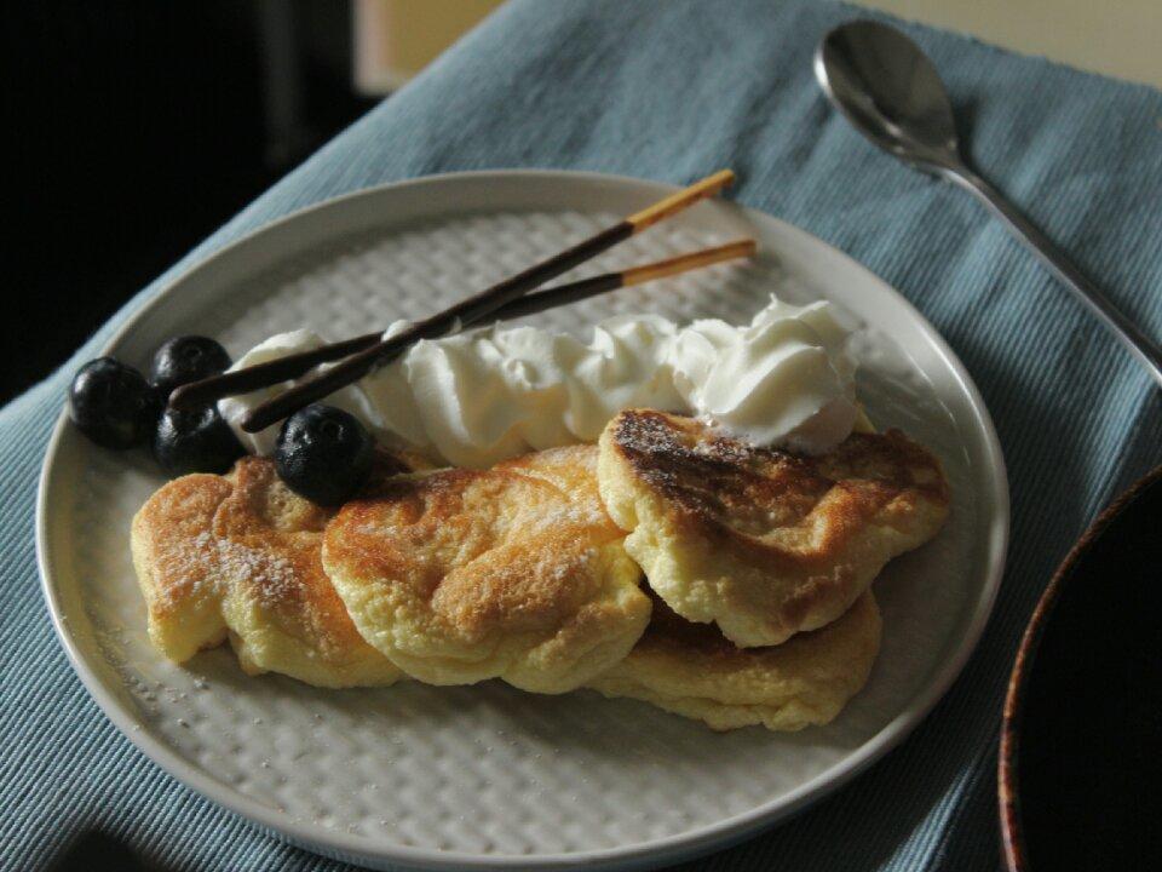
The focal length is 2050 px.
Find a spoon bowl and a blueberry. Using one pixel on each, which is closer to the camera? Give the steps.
Spoon bowl: at (889, 92), depth ≈ 54.5 cm
Blueberry: at (323, 454), depth ≈ 41.2 cm
Compare the depths: 41.2 < 54.5
Closer: blueberry
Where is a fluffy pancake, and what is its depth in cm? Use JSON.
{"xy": [763, 521], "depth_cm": 40.3}
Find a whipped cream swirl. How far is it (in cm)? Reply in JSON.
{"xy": [596, 384], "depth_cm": 44.1}
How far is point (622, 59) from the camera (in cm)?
56.8
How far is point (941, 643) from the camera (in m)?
0.407
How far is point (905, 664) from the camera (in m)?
0.403
